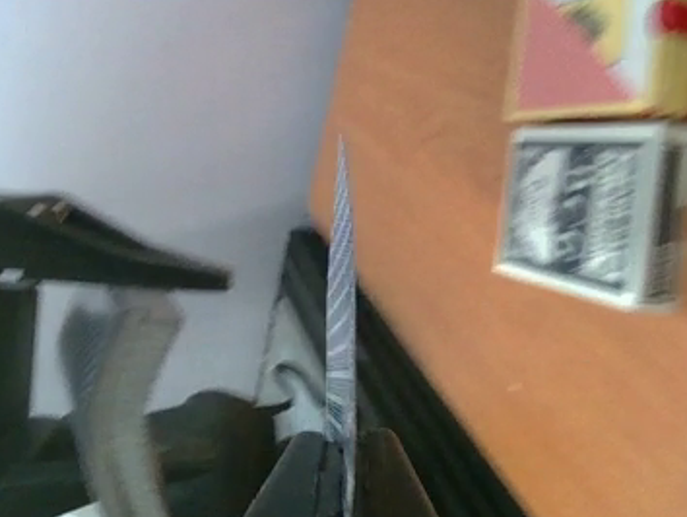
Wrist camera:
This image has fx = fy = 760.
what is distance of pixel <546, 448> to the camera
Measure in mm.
330
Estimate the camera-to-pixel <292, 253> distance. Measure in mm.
703
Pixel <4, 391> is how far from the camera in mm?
250
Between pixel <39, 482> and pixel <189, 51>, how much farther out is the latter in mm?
388
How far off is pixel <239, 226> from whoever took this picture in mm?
700
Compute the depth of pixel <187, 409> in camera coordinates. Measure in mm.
430
